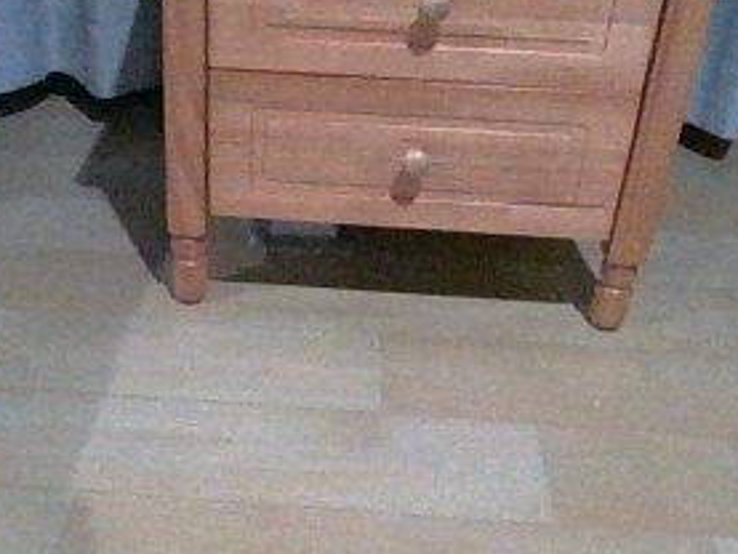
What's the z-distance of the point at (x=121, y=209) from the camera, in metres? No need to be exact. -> It's about 1.21 metres away.
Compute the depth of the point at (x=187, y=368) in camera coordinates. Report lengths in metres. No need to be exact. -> It's 0.96 metres away.
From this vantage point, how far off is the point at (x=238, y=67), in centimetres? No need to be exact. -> I'd estimate 91 centimetres.
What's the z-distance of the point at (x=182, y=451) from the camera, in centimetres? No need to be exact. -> The camera is 86 centimetres from the point at (x=182, y=451).
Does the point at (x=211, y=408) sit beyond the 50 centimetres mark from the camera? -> Yes
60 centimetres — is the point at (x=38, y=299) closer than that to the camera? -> No
